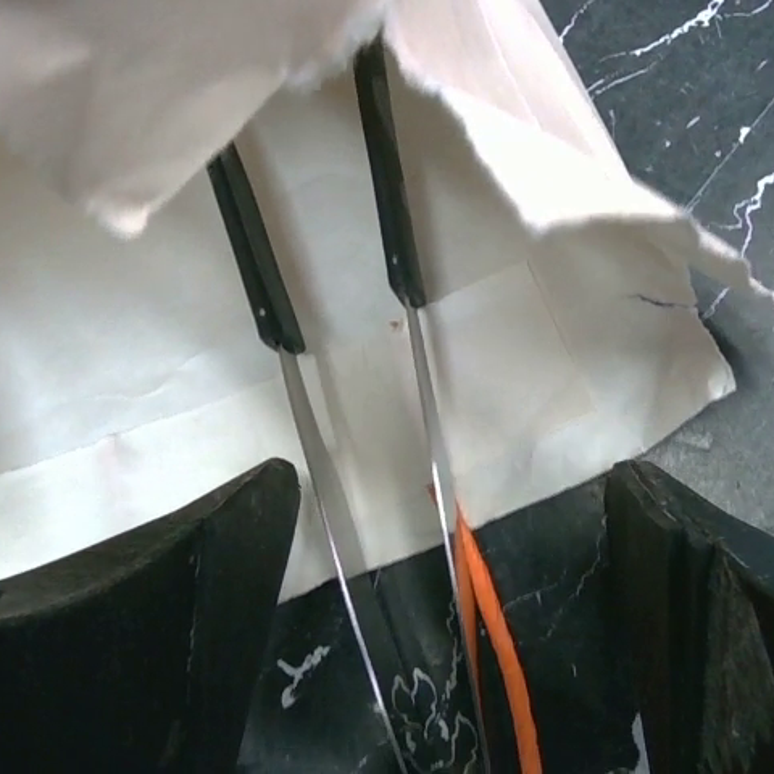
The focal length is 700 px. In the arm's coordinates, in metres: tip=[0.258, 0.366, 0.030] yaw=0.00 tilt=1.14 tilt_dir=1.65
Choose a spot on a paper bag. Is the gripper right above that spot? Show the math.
Paper bag: at (44, 391)
Spot straight below the gripper: (462, 482)
Gap right in the picture ≈ -0.112 m
Gap up in the picture ≈ 0.028 m
Picture right, in the arm's axes = (cos(yaw), sin(yaw)) = (cos(0.00), sin(0.00)) = (1.000, 0.000)
Picture up, in the arm's axes = (-sin(yaw), cos(yaw)) = (0.000, 1.000)
Move = gap right * picture right + gap up * picture up = -0.112 * (1.000, 0.000) + 0.028 * (0.000, 1.000) = (-0.112, 0.028) m
Goal = tip + move = (0.258, 0.366) + (-0.112, 0.028) = (0.146, 0.394) m
Distance to move = sqrt((-0.112)^2 + 0.028^2) = 0.115 m
Lined up (within 0.02 m)? 0.115 >= 0.02, so no
